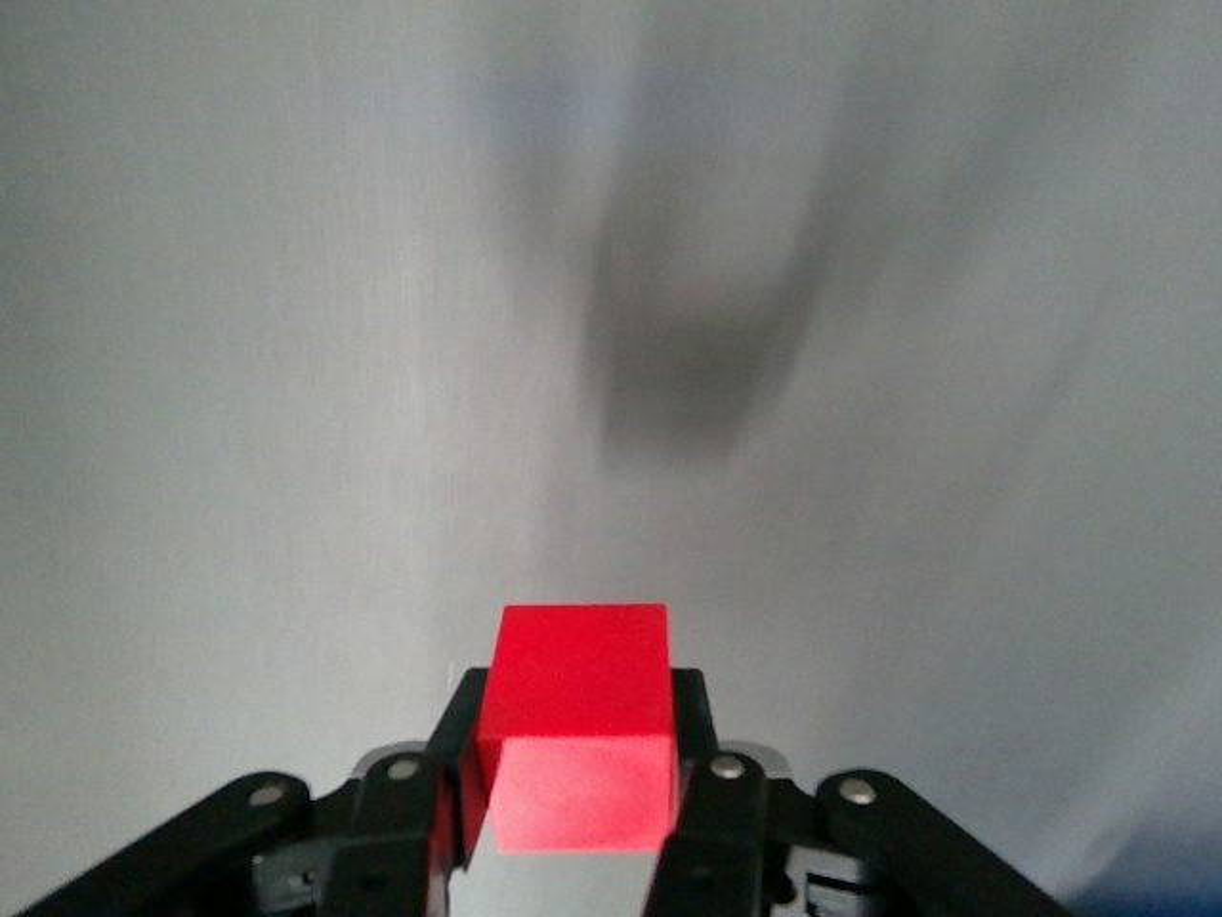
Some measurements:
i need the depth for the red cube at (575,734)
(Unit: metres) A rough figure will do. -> Roughly 0.12 metres.
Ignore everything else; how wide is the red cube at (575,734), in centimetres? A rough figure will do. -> Roughly 3 centimetres.
